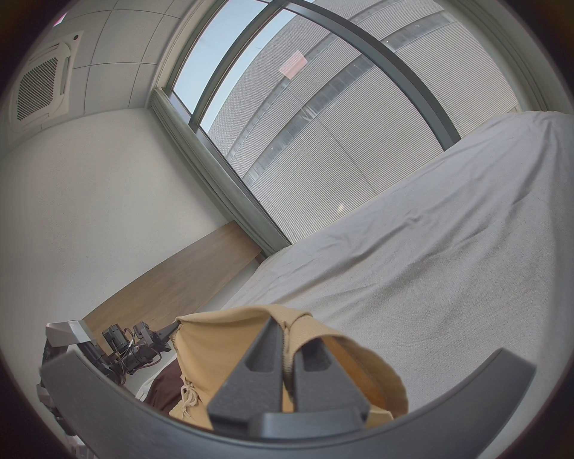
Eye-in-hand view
From where this photo was taken, how far away is the surface at (334, 188)? 40.6 inches
From where this photo was taken, how far away is the surface at (173, 144)? 52.4 inches
From where this photo was taken, how far away is the surface at (361, 233)? 20.5 inches
From where this photo was taken, how far away is the surface at (376, 347)? 6.4 inches
From where this photo was taken, how far away is the surface at (358, 228)? 22.9 inches
From where this photo was taken, how far away is the surface at (222, 158)? 53.4 inches
i need the depth for the surface at (163, 236) 38.2 inches
Calculate the distance from the surface at (358, 228) to the surface at (361, 233). 2.5 inches
